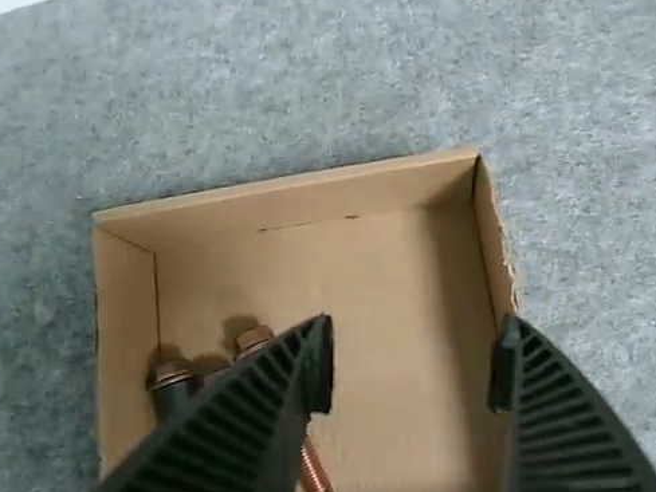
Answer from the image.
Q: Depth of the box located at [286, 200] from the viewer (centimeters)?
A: 24
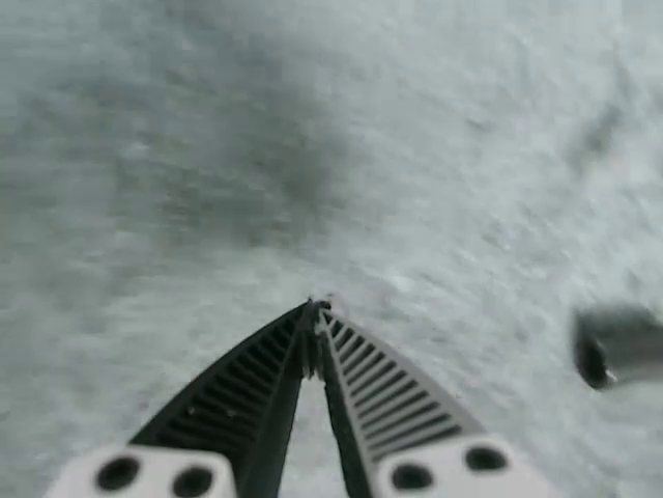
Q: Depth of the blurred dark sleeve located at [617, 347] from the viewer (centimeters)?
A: 15
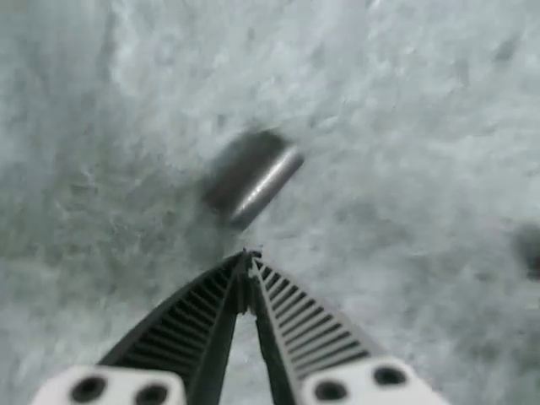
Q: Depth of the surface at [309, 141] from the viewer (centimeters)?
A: 14
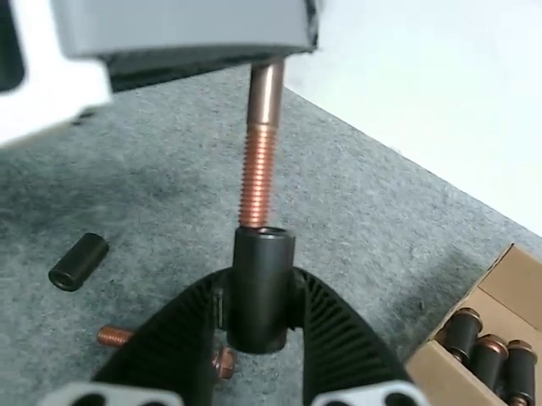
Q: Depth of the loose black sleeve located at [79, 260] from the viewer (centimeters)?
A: 22
